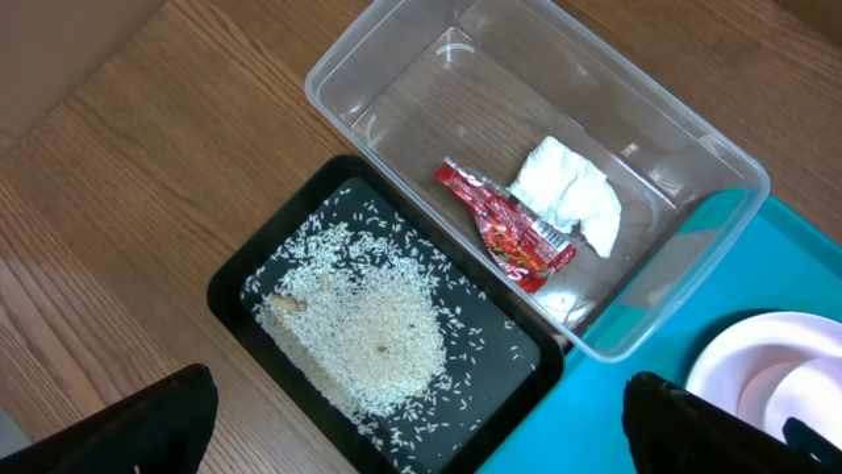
**how far away is the red wrapper at x=533, y=250 from the camera in this shot**
About 36.2 cm.

**What's the left-right separation from the fingertips to the rice at x=358, y=335?**
6.0 cm to the left.

**How far are the tips of the gripper jaws from the white napkin at x=559, y=186?**
About 31.2 cm.

**how far till the fingertips are even with the rice at x=358, y=335**
About 24.6 cm.

**Check whether the black tray at x=346, y=169 lies right of the TCP. Answer yes or no.**
No.

